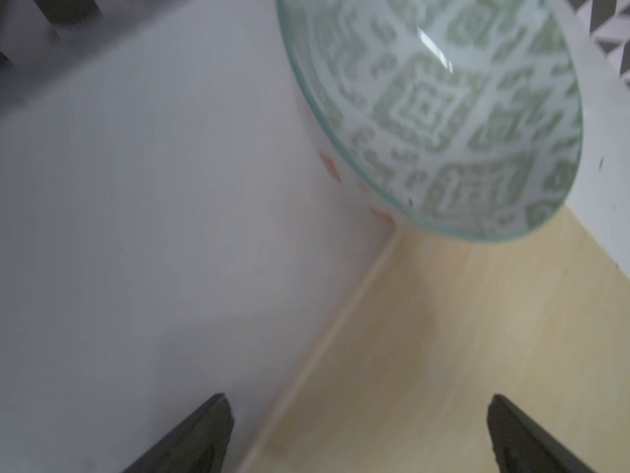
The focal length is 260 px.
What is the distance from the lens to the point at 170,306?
0.360ft

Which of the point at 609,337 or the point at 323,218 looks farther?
the point at 609,337

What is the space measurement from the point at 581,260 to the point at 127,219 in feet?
0.900

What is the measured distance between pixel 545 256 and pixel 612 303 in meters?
0.072

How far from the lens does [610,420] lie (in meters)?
0.152

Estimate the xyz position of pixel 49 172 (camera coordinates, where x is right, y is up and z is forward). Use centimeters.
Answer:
(-9.8, 2.2, 10.7)

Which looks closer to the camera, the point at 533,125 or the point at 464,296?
the point at 533,125

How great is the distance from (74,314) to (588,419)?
0.275 metres

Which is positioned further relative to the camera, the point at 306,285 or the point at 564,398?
the point at 564,398

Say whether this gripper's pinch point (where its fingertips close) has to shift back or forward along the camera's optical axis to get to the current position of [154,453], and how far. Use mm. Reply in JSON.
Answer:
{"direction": "back", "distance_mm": 23}

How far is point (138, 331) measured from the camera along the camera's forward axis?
4.14 inches

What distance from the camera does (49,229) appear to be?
0.104 meters

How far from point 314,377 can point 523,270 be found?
145 millimetres

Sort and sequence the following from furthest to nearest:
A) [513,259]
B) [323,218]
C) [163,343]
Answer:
[513,259], [323,218], [163,343]

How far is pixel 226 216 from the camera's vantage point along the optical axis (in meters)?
0.122

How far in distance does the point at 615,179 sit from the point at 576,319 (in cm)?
13.8

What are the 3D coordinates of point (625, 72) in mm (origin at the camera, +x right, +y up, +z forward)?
(297, 148, 234)

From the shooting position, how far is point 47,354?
97 millimetres

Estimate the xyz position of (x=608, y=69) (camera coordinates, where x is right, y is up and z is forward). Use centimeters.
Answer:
(28.6, 15.3, 24.0)

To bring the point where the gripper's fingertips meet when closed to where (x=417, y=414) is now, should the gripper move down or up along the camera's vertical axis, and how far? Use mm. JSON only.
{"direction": "down", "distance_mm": 29}

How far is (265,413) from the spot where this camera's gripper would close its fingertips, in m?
0.036

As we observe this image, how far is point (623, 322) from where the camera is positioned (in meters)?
0.174

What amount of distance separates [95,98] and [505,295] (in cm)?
22.4

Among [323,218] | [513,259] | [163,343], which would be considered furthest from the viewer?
[513,259]

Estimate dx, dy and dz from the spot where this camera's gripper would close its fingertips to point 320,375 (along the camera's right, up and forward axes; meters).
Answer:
(-0.005, -0.005, 0.025)

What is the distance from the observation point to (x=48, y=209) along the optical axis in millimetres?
105

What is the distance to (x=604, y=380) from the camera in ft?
0.516
